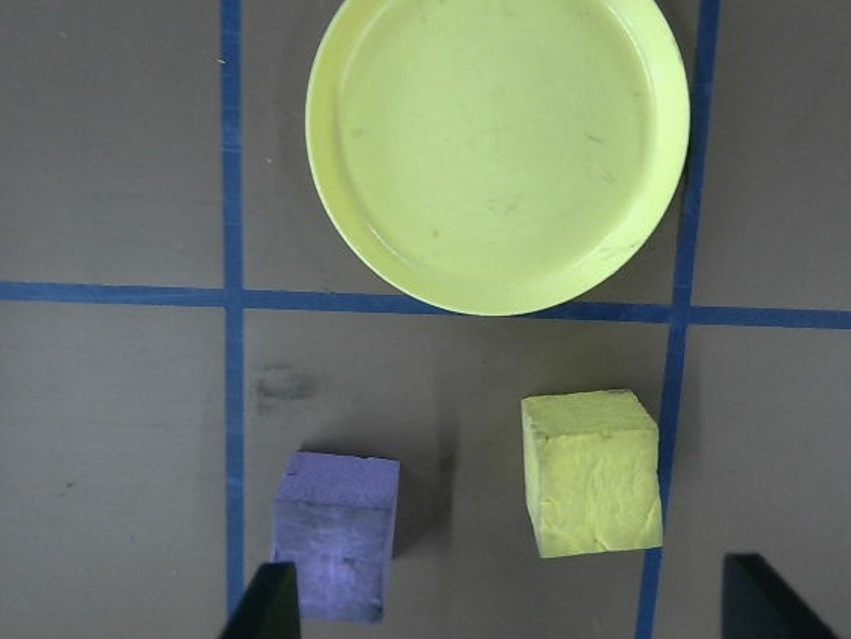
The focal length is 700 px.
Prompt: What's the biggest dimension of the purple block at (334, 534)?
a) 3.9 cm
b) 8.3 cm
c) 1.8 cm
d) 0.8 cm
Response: b

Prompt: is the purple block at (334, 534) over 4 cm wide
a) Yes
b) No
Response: a

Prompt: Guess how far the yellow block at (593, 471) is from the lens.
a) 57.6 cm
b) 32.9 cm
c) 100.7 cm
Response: b

